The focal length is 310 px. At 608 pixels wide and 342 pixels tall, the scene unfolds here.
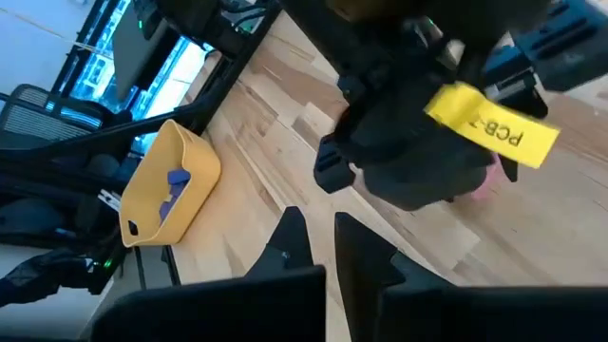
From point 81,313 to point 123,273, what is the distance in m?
0.56

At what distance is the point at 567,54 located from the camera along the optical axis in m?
0.14

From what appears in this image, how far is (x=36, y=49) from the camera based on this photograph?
2404 millimetres

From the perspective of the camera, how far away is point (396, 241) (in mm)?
289

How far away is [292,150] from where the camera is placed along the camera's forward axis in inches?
16.78

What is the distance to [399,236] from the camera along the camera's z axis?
0.947 ft

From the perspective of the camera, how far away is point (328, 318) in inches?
12.20

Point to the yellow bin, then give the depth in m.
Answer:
[153,180], 0.588 m

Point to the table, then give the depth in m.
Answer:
(286, 153), 0.432 m

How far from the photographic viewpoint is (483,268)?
0.778 feet

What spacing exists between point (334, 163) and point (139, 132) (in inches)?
18.86

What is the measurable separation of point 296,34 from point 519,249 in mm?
438

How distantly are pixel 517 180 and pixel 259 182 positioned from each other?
1.039ft

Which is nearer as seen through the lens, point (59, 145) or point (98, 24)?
point (59, 145)

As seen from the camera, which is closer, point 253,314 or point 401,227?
point 253,314

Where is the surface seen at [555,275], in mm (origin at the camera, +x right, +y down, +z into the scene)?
(167, 71, 209)

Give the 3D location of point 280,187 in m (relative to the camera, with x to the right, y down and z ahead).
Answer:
(-0.040, 0.021, 0.418)

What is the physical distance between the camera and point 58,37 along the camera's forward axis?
242.3cm

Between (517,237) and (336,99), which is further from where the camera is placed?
(336,99)
